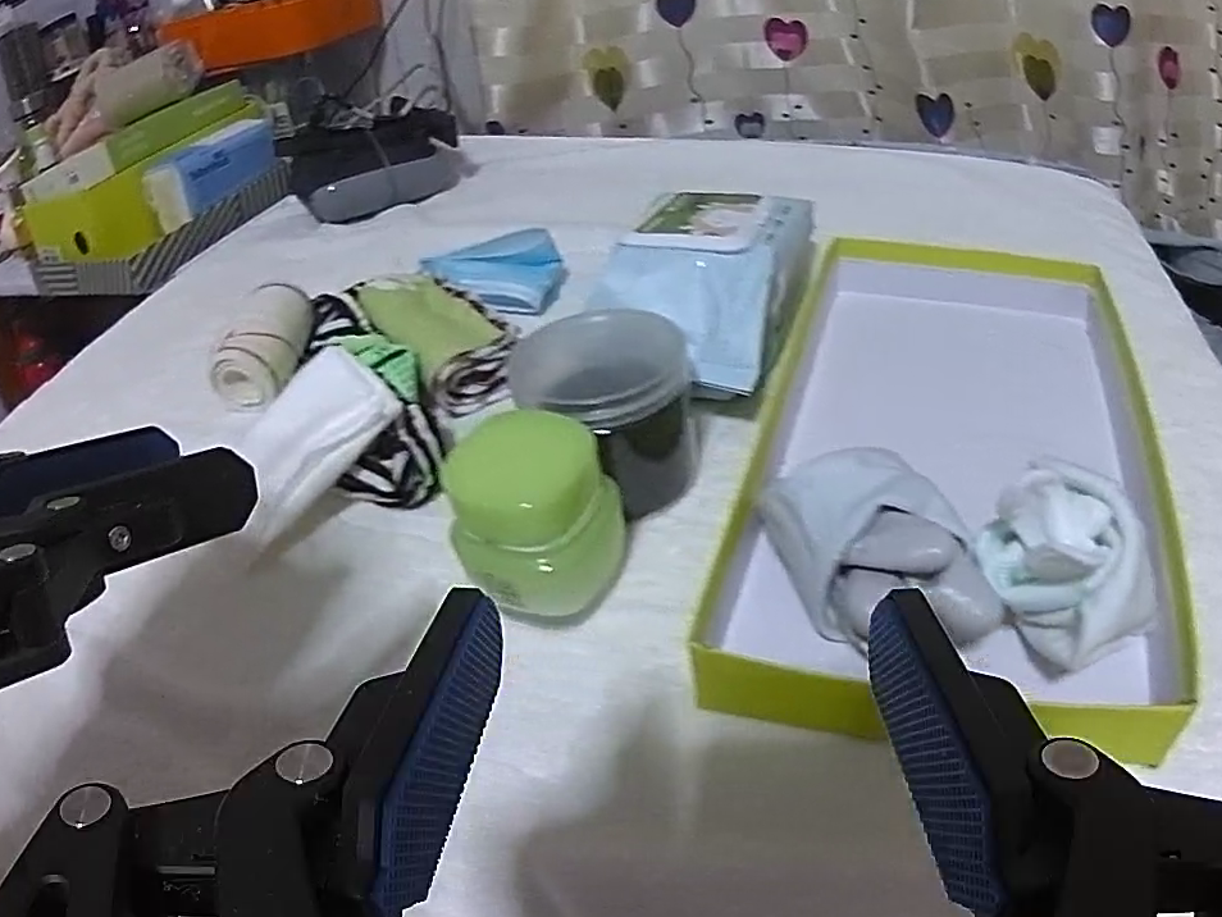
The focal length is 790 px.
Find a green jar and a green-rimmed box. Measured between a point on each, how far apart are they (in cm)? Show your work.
Green jar: pixel (537, 533), depth ~ 23.9 cm
Green-rimmed box: pixel (977, 365), depth ~ 36.9 cm
Offset across the image ~ 20.0 cm
Depth offset = 36.9 - 23.9 = 13.0 cm
Total distance = sqrt(offset across the image**2 + depth offset**2) = sqrt(20.0**2 + 13.0**2) = 23.9 cm
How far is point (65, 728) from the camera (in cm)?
22.2
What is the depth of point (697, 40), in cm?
78.1
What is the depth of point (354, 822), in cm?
6.8
